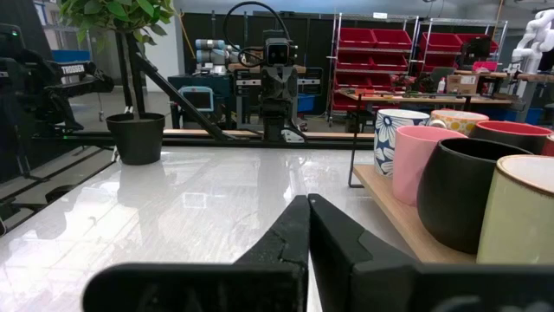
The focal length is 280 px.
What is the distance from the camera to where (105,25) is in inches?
22.19

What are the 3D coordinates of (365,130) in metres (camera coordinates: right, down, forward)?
(0.913, -0.288, 2.947)

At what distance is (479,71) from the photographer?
126.47 inches

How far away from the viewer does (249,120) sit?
296.6cm

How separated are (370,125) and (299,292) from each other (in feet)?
10.091

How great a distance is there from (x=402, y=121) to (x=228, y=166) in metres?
0.365

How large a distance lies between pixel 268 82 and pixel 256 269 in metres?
0.545

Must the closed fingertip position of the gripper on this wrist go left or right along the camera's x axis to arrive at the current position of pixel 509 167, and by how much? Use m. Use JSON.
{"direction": "right", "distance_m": 0.156}

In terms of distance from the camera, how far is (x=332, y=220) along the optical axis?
8.1 cm

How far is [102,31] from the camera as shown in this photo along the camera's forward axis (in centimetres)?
62.4

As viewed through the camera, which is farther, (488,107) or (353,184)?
(488,107)

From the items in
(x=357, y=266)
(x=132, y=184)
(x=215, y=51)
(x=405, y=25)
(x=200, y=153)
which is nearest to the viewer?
(x=357, y=266)

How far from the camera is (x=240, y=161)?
2.149 ft

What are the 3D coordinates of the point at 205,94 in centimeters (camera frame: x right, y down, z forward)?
(-72.6, -63.0, 276.6)

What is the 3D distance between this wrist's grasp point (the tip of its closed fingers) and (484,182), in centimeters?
21.9

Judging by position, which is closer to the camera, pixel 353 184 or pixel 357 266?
pixel 357 266

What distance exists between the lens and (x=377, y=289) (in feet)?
0.154

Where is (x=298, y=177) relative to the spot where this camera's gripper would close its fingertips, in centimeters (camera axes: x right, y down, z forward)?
(2.9, 2.2, 47.0)

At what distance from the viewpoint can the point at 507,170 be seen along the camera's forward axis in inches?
7.74

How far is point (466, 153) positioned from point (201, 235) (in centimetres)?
34.1

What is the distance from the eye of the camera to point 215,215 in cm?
43.4

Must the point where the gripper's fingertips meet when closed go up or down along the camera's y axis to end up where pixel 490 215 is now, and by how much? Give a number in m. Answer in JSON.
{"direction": "down", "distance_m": 0.024}

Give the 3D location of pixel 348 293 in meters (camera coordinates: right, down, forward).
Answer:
(0.015, 0.029, 0.061)

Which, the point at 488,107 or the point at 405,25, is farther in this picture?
the point at 405,25

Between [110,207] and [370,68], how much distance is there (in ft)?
12.379

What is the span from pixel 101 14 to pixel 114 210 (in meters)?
0.401

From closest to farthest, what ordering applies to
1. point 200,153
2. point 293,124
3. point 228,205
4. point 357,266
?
point 357,266 → point 228,205 → point 200,153 → point 293,124
